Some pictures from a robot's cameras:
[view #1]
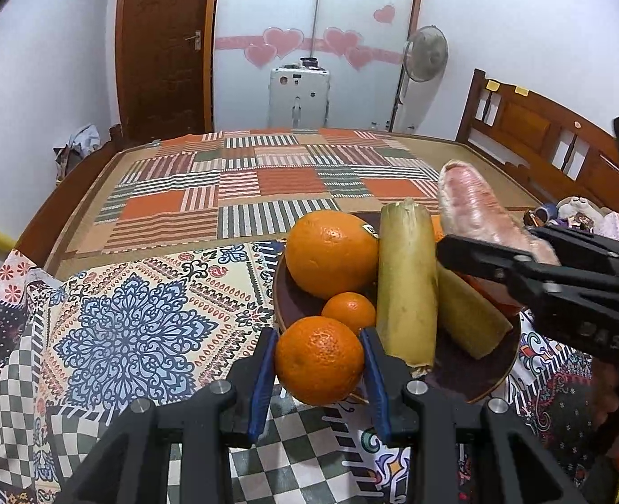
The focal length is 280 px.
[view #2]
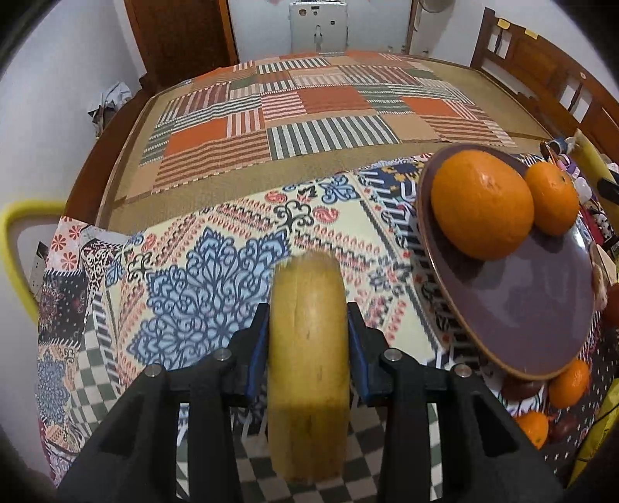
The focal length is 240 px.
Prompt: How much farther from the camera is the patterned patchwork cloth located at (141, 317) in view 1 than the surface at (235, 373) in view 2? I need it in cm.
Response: 11.4 cm.

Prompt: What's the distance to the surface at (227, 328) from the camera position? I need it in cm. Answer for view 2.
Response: 12.8 cm.

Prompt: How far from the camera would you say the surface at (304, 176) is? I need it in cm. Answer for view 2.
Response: 43.4 cm.

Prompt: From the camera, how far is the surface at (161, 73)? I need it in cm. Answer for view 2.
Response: 155.6 cm.

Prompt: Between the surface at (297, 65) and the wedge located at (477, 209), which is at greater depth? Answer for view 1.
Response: The surface at (297, 65).

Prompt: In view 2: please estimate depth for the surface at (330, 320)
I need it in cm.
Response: 9.9 cm.

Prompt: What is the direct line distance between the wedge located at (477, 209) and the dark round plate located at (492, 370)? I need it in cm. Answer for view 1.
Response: 10.5 cm.

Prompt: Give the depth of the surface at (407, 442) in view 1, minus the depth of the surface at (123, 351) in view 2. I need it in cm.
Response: -5.5 cm.

